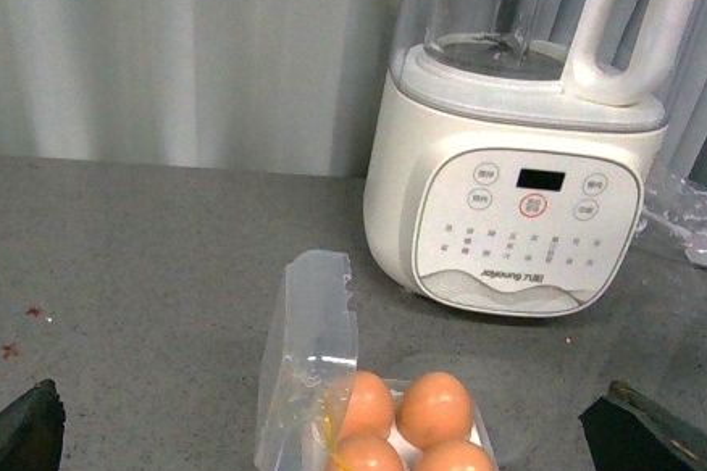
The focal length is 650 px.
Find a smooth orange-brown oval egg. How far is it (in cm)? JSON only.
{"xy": [435, 413], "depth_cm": 34.9}
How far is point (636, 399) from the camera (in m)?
0.09
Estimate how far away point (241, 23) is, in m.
0.65
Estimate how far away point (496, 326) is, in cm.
51.0
